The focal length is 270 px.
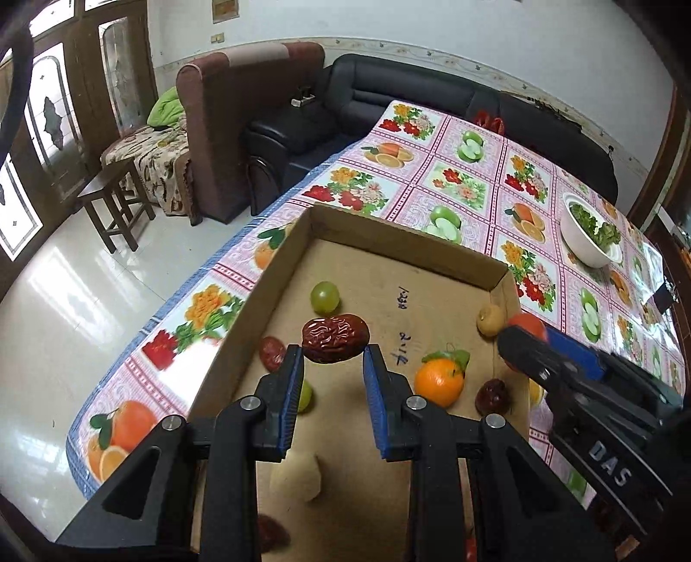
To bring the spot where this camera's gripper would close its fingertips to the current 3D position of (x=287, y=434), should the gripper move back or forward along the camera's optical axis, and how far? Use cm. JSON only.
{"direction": "back", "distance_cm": 5.7}

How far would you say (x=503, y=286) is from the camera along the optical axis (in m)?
0.218

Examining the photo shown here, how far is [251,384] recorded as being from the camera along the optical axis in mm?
170

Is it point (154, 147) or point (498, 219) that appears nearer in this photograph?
point (498, 219)

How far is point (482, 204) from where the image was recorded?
332mm

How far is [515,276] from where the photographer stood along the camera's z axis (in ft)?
0.843

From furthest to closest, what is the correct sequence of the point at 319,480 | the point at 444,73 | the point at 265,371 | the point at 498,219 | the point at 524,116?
the point at 444,73
the point at 524,116
the point at 498,219
the point at 265,371
the point at 319,480

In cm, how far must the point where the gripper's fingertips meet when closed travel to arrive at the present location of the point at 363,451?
7.8

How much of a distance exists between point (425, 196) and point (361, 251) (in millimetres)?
144

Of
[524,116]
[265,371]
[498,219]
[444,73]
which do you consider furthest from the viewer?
[444,73]

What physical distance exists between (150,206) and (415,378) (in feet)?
6.149

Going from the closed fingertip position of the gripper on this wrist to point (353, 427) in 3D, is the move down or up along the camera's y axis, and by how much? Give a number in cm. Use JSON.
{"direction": "down", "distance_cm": 6.0}

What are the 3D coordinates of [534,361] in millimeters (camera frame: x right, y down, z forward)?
(93, 36, 92)

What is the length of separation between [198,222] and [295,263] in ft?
4.782

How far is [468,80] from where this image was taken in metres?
1.006

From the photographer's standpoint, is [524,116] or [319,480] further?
[524,116]

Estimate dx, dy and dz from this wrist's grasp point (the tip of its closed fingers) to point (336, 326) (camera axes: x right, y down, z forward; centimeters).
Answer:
(0.2, -1.5, -1.0)

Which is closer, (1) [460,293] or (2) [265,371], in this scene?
(2) [265,371]

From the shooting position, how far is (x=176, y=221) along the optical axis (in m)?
1.450

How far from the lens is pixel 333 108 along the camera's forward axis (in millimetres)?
1260

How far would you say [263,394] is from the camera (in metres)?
0.086

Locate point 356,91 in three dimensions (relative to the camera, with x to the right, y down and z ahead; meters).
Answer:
(0.135, -1.067, 1.200)

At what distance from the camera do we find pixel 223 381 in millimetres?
151

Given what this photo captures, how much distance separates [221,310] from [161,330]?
59mm

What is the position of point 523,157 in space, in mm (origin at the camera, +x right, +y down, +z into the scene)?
(370, -244, 373)

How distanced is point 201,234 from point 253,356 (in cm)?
142.8

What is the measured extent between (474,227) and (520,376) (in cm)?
20.6
